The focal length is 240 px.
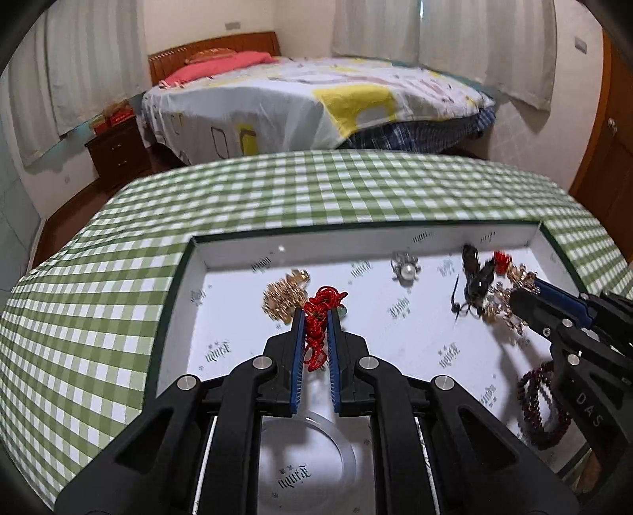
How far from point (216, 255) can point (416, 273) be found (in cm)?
15.6

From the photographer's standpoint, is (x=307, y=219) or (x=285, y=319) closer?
(x=285, y=319)

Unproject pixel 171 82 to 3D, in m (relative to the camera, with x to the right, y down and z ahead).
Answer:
(-1.112, -1.316, 1.251)

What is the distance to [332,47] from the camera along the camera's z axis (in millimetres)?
1503

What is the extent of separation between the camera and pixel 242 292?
0.173m

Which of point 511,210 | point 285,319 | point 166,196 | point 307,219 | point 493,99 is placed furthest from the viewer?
point 493,99

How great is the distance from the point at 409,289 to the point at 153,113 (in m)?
1.886

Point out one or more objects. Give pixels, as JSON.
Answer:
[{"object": "red knotted cord", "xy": [317, 316]}]

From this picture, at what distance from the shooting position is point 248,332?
0.152m

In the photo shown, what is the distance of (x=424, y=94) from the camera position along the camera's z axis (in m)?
0.606

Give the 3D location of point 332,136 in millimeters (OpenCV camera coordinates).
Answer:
(25, -196, 368)

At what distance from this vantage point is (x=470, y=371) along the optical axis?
0.124 meters

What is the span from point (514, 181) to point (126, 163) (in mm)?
2212

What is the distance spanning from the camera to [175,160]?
1.556m

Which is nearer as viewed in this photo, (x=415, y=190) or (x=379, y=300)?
(x=379, y=300)

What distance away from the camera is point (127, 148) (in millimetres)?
1314

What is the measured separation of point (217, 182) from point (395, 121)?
1.351 feet

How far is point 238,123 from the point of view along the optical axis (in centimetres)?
52.5
